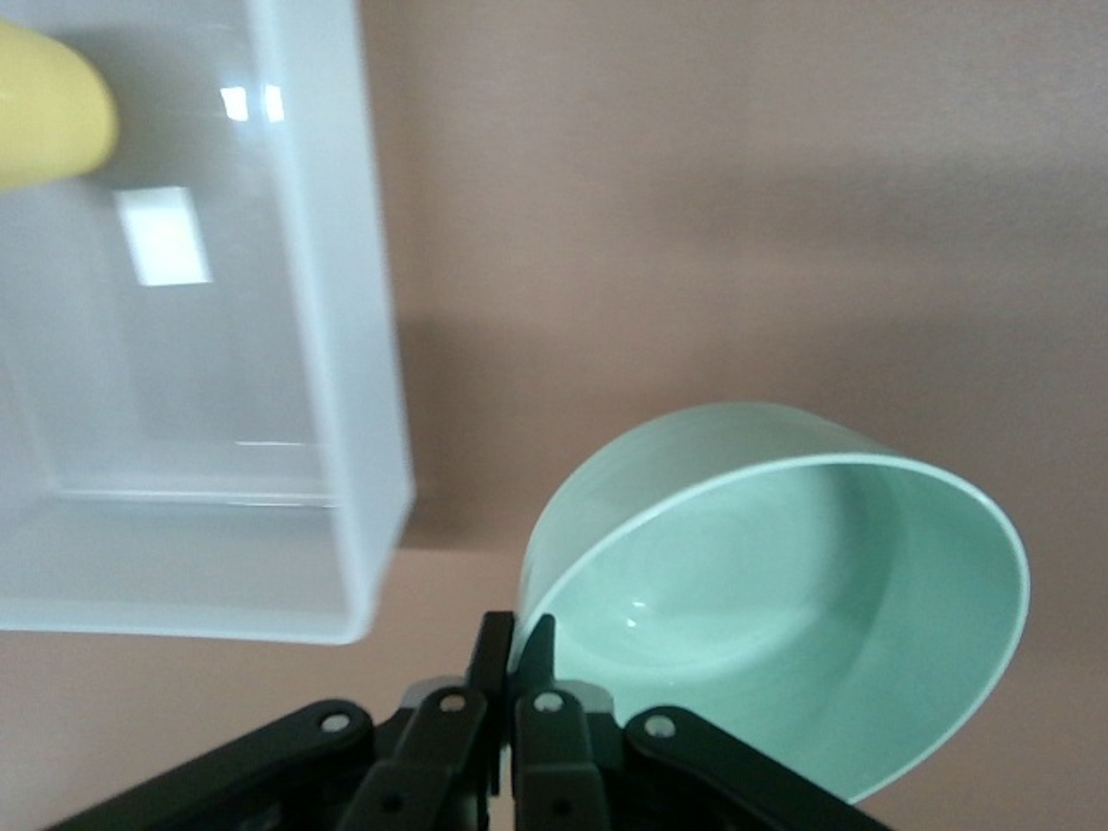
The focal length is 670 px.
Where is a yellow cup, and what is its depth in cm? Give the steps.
Position in the image: (45, 106)
Endpoints: (59, 42), (59, 179)
Span in pixels = 179 - 42 = 137 px
Real span ≈ 5.6 cm
Depth = focal length × real span / span in pixels = 670 × 5.6 / 137 = 27.4 cm
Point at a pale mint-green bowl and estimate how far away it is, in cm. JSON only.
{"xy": [814, 579], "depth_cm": 19.2}
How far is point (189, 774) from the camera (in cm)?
9.7
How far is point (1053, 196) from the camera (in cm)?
28.7
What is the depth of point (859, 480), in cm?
17.6
